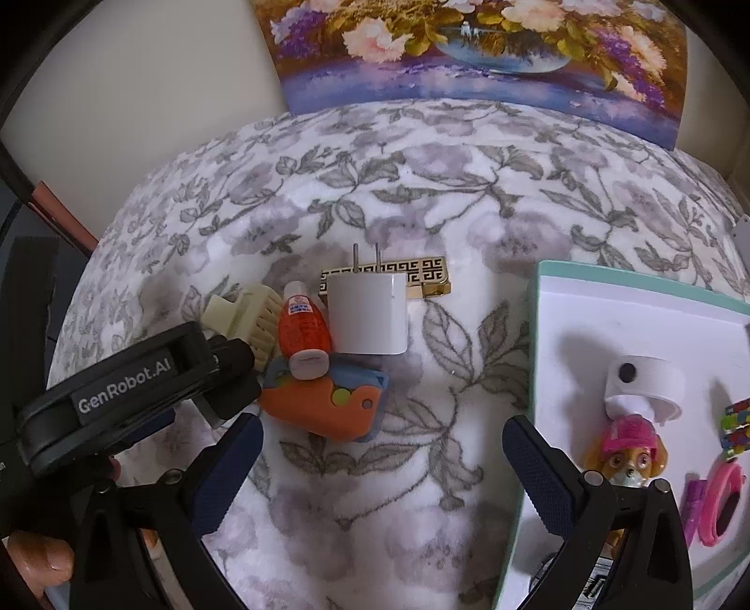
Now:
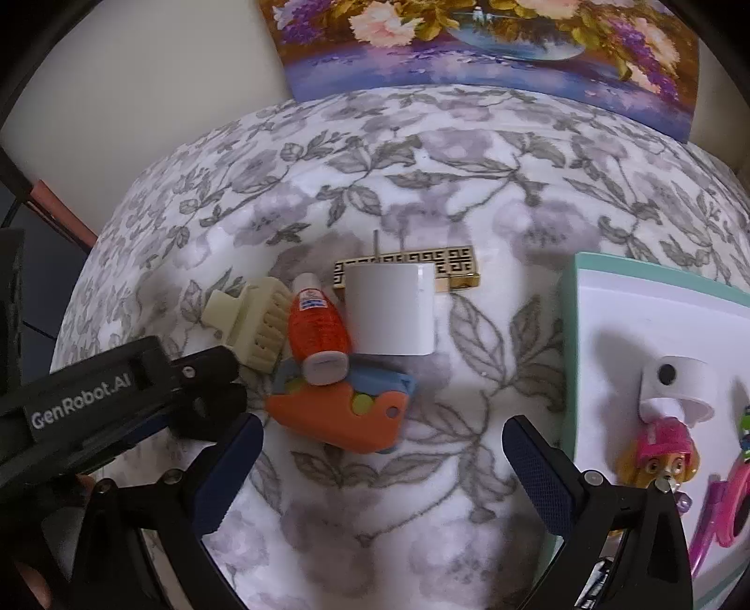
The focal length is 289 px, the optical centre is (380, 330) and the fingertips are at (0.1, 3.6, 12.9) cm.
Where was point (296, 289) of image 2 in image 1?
[286, 296]
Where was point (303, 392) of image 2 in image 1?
[290, 386]
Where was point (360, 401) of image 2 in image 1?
[339, 395]
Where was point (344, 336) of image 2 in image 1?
[326, 337]
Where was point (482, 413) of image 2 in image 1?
[450, 408]
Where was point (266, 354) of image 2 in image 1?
[259, 354]
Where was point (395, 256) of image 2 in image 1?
[374, 266]
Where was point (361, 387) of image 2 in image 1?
[340, 382]
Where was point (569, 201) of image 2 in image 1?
[542, 211]
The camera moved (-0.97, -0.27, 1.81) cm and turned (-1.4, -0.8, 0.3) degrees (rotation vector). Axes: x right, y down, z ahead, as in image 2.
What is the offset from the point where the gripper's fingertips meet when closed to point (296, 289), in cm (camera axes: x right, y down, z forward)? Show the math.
In image 1: (286, 296)
Lens distortion: small
Corrected for the turn = (286, 296) rotated by (1.4, 0.8, -0.3) degrees = (290, 289)
Disparity in x = 290 - 296 = -6 px, too small to triangulate
Depth by eye ≈ 17.2 cm
Right of the camera ≈ -5.2 cm
Down from the camera ≈ -2.5 cm
Offset = (right, down, depth) - fingertips = (-5.2, -2.5, 17.2) - (0.1, 3.6, 12.9) = (-5.3, -6.1, 4.3) cm
Would closing now pinch that exact spot? no
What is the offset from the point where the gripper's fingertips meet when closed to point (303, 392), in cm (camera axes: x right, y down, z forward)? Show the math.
In image 1: (290, 386)
Lens distortion: small
Corrected for the turn = (290, 386) rotated by (1.4, 0.8, -0.3) degrees = (295, 379)
Disparity in y = 379 - 392 = -13 px
Pixels from centre = 379 - 330 = 49 px
Depth = (focal length × move down - pixels from centre × move ahead) / disparity = (289 × (-0.27) - 49 × 1.81) / (-13) = (-78.03 - 88.69) / (-13) = -166.72 / (-13) = 12.8 cm
Right of the camera ≈ -3.6 cm
Down from the camera ≈ 2.8 cm
Offset = (right, down, depth) - fingertips = (-3.6, 2.8, 12.8) - (0.1, 3.6, 12.9) = (-3.7, -0.8, -0.1) cm
Would closing now pinch that exact spot? maybe
